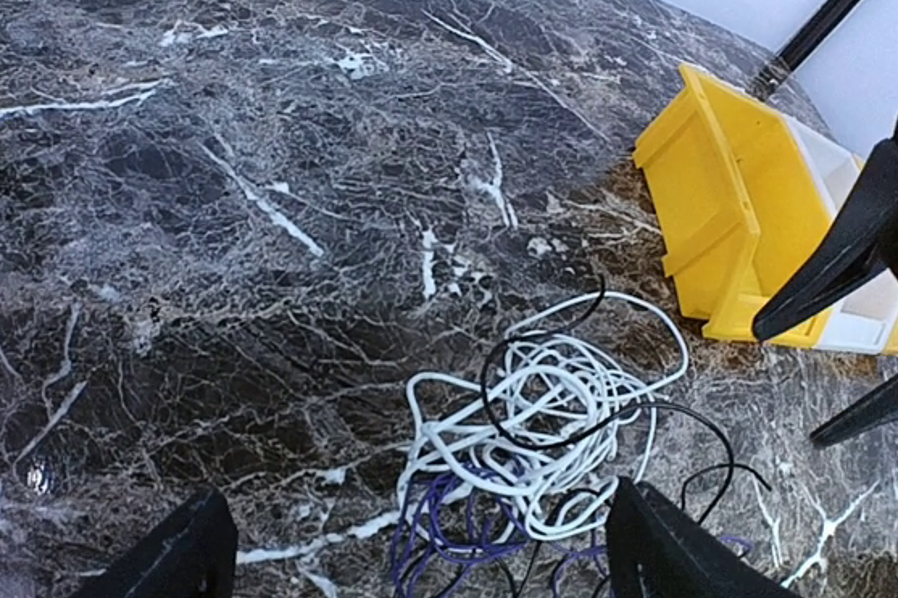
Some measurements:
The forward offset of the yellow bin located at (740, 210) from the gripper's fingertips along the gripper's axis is 188 millimetres.
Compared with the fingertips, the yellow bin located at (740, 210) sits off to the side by 178 millimetres right.
